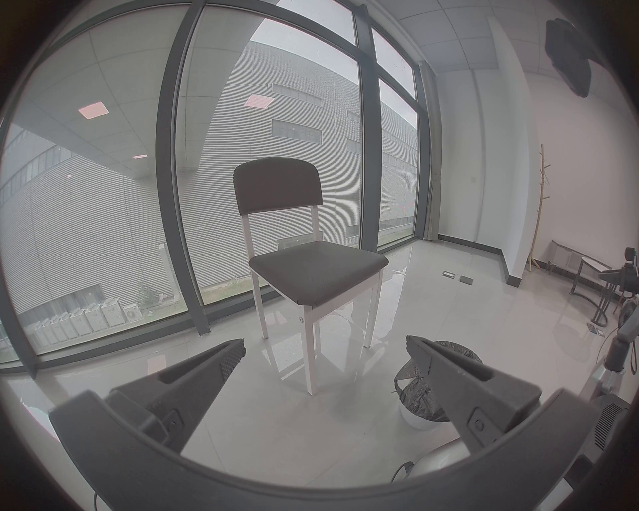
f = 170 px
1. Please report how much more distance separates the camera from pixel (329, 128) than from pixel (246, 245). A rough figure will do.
20 inches, approximately.
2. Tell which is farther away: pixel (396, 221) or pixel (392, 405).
Farther: pixel (396, 221)
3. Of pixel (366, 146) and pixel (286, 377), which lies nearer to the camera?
It's pixel (286, 377).
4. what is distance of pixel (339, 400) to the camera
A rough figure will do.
Looks like 20 inches.
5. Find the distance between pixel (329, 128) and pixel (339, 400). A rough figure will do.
Around 64 inches, point to point.
